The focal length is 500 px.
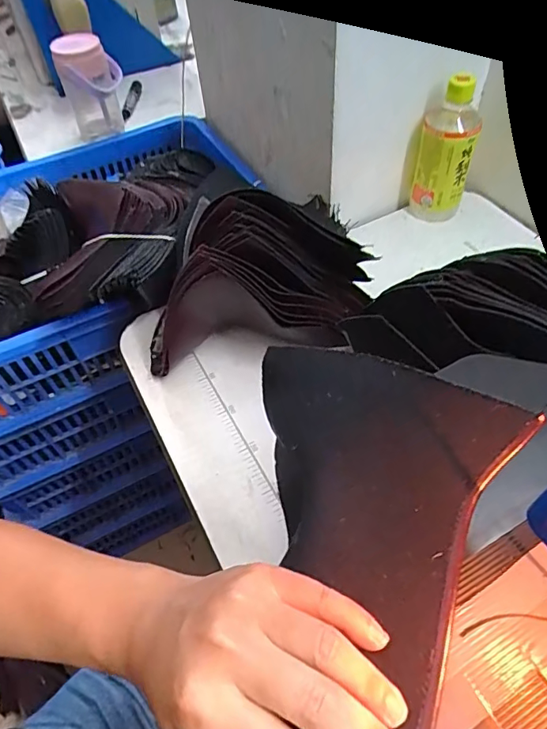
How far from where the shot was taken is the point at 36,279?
67.4 cm

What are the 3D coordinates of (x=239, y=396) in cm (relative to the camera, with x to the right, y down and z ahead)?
(-3.5, 3.3, 52.1)

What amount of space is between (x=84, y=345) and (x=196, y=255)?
0.268 meters

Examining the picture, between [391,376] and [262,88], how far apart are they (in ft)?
1.697

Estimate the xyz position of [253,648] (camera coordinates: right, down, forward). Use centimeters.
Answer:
(-0.8, 11.1, 19.6)

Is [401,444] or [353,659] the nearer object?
[353,659]

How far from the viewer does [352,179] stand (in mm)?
619

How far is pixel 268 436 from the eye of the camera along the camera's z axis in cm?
49.1

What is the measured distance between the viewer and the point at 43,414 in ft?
2.277

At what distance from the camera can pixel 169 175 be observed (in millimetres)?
765

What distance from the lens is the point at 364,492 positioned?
25.7 cm

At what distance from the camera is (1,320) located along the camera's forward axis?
2.060ft

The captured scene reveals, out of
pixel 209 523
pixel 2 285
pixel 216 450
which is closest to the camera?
pixel 209 523

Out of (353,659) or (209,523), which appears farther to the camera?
(209,523)

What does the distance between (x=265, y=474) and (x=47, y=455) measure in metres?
0.465

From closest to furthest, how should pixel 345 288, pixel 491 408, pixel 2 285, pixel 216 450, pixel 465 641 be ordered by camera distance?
pixel 465 641 → pixel 491 408 → pixel 216 450 → pixel 345 288 → pixel 2 285

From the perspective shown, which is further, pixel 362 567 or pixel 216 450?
pixel 216 450

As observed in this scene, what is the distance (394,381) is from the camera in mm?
271

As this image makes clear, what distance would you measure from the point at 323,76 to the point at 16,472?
0.723 meters

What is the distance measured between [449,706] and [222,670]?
97mm

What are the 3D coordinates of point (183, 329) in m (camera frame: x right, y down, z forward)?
(-0.094, -0.037, 0.525)

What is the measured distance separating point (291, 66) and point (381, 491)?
1.827 ft

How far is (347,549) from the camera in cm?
24.5
